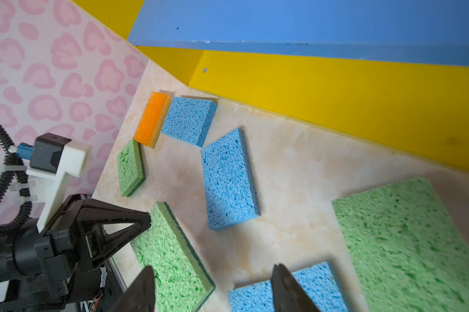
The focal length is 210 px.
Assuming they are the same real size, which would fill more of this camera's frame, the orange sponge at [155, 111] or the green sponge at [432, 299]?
the green sponge

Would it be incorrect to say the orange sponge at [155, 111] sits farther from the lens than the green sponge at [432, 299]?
no

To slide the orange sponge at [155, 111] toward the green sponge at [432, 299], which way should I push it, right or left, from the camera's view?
right

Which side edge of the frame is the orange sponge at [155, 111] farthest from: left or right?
right

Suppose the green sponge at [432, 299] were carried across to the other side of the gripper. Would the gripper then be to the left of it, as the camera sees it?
no

